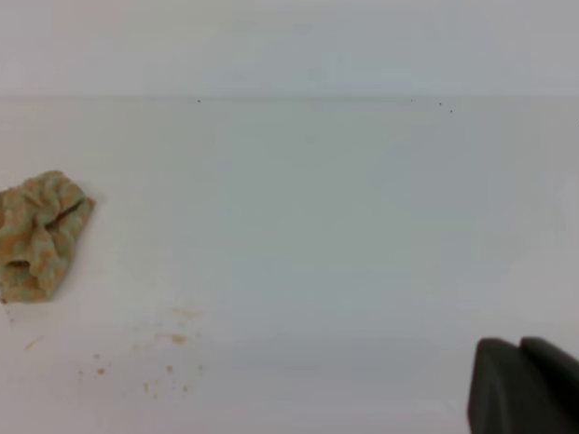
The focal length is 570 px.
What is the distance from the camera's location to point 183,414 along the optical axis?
0.215 metres

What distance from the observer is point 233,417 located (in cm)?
21.5

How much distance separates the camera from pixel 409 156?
1.073ft

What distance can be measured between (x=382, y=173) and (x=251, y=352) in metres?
0.133

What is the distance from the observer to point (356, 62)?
0.362 m

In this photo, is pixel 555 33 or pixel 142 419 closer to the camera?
pixel 142 419

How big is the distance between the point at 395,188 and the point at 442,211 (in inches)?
1.11

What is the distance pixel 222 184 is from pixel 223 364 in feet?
0.373

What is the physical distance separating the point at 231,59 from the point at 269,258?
0.505 ft

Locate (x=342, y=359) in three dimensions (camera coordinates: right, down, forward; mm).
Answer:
(22, 59, 234)

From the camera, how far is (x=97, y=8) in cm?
35.5

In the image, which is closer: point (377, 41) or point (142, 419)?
point (142, 419)

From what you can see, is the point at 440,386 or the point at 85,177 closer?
the point at 440,386

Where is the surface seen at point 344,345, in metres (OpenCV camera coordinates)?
(0.023, 0.054, 0.238)

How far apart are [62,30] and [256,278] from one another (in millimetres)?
218

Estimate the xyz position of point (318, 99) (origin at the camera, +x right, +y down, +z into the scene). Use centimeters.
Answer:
(1.9, -7.7, 37.1)

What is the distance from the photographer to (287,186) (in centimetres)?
31.1

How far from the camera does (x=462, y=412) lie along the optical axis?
21.3 centimetres

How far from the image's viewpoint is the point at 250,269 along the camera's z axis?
0.269m

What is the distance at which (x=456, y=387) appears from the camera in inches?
8.77

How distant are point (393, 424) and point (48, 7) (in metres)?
0.315
